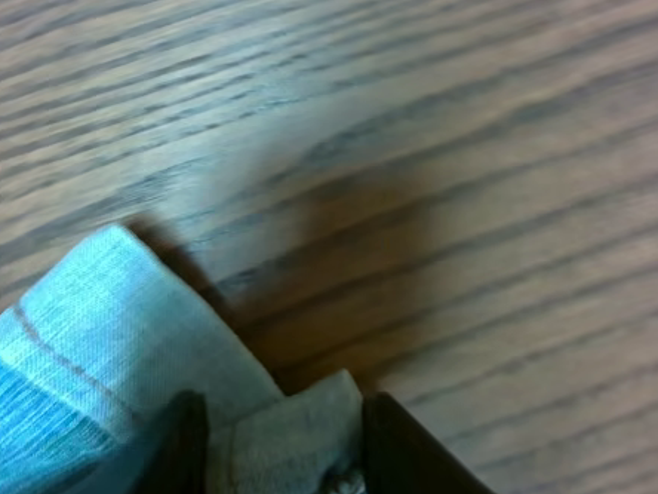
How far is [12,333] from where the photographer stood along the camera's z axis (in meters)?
0.088

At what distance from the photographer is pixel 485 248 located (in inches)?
4.31

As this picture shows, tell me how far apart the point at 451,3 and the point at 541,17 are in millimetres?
19

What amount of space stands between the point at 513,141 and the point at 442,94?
0.73 inches

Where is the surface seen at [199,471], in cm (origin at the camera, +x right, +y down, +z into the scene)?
(-2.5, 4.2, 8.9)

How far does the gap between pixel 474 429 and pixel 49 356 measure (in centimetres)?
9.4

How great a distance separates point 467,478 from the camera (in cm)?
6.3

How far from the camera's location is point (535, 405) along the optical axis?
0.115 m

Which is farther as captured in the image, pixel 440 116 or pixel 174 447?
pixel 440 116

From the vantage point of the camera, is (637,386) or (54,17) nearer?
(54,17)

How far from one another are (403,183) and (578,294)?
1.84 inches

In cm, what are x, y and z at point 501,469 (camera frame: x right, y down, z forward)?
(4.0, 5.2, 11.6)

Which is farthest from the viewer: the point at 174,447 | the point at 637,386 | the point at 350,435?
the point at 637,386

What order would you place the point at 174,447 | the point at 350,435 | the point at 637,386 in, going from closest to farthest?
1. the point at 174,447
2. the point at 350,435
3. the point at 637,386

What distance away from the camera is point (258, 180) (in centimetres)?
10.3

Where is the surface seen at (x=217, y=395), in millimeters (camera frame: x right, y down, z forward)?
(-23, 30, 97)

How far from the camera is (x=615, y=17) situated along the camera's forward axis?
10.6cm

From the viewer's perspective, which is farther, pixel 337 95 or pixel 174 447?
pixel 337 95

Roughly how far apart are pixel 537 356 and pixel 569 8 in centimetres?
7.5

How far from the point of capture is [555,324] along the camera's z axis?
0.113m

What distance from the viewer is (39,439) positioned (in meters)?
0.091

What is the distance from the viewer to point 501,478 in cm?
11.7

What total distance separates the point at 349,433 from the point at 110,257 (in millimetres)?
57
